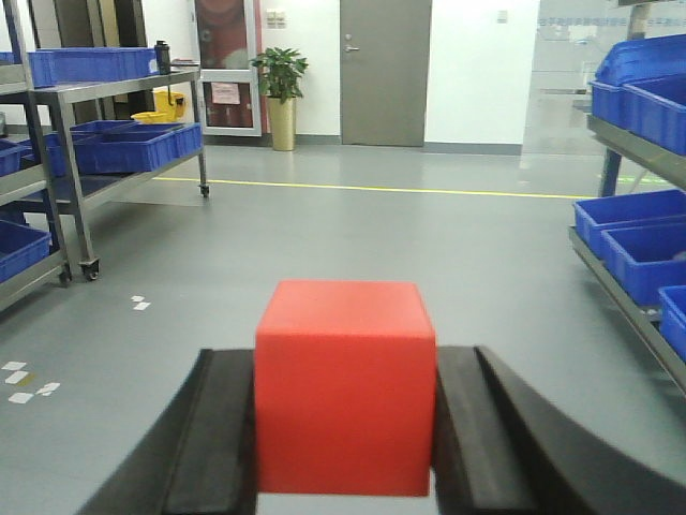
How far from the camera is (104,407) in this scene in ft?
5.37

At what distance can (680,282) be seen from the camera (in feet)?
5.67

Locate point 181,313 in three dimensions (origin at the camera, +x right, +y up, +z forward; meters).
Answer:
(-0.654, -0.315, 2.170)

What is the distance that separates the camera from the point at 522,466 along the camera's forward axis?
7.9 centimetres

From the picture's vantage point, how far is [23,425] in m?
1.56

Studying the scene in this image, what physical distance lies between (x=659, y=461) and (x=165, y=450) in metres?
1.69

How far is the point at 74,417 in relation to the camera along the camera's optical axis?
62.61 inches

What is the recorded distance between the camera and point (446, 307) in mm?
2206

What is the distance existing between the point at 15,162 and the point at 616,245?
2.28m

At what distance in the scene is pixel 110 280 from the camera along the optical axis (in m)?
2.47

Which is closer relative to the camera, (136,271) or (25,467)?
(25,467)

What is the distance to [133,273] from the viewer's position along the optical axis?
254.6cm

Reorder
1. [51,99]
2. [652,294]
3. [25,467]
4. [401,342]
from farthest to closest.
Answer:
[51,99]
[652,294]
[25,467]
[401,342]

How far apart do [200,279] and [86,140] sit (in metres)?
1.15

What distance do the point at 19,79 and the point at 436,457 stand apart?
7.996 feet

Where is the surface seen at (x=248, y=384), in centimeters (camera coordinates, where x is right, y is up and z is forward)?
(-1.7, -2.7, 9.8)

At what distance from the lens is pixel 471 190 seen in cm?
381.9

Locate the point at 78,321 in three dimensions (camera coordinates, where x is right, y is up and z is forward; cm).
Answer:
(-104.5, -33.7, 212.0)

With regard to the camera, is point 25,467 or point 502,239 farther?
point 502,239

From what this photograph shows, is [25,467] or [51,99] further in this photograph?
[51,99]

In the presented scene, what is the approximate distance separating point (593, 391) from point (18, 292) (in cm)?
213.9

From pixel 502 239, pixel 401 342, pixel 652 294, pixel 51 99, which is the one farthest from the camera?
pixel 502 239

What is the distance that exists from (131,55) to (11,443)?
2.23m
